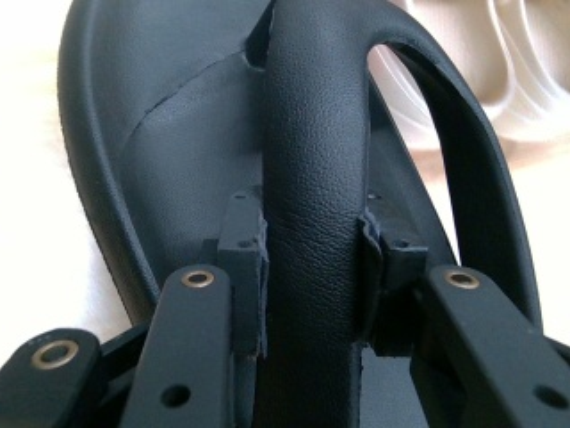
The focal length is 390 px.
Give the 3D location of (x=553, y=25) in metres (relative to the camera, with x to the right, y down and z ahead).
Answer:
(0.188, -0.132, 0.280)

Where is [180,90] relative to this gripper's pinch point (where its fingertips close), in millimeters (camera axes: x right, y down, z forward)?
(-35, -39, 1)

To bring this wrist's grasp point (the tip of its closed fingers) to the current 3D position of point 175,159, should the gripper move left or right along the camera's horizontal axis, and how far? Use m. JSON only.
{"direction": "left", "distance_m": 0.035}

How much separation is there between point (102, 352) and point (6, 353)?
4.54 inches

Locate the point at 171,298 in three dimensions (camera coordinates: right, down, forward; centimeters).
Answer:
(-1.9, 1.4, 6.5)

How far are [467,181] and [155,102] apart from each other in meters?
0.126

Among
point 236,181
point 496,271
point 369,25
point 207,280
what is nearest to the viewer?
point 207,280

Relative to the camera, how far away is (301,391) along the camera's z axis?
8.4cm

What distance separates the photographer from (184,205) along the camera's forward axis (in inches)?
4.21

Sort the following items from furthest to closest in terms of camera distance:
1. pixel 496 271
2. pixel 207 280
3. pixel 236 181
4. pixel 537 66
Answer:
pixel 537 66 → pixel 496 271 → pixel 236 181 → pixel 207 280

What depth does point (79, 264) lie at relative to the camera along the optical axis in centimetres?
16.6

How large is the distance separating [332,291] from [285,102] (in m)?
0.041

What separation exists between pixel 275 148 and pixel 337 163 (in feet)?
0.044

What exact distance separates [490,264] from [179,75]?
146mm

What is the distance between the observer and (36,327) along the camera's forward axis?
15.3cm

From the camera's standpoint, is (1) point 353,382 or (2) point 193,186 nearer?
(1) point 353,382

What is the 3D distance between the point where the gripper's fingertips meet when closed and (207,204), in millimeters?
27

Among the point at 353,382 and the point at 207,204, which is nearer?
the point at 353,382

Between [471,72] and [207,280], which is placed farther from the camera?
[471,72]

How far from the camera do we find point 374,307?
81mm

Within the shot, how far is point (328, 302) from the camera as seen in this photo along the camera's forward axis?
83mm

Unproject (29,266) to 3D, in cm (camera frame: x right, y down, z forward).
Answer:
(-10.8, 2.2, 15.8)

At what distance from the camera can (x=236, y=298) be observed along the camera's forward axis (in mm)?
74

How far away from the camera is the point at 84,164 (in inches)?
3.43

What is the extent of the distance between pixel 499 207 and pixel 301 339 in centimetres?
11.9

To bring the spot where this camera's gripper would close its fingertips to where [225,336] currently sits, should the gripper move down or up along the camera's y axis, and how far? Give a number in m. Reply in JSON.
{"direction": "down", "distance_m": 0.017}

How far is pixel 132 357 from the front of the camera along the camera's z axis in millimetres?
70
